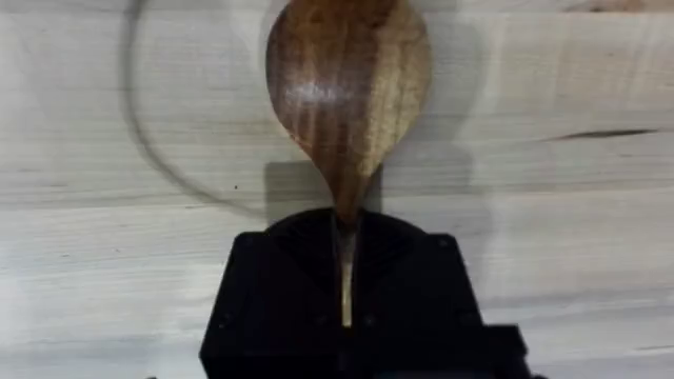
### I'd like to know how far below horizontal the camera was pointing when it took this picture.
62°.

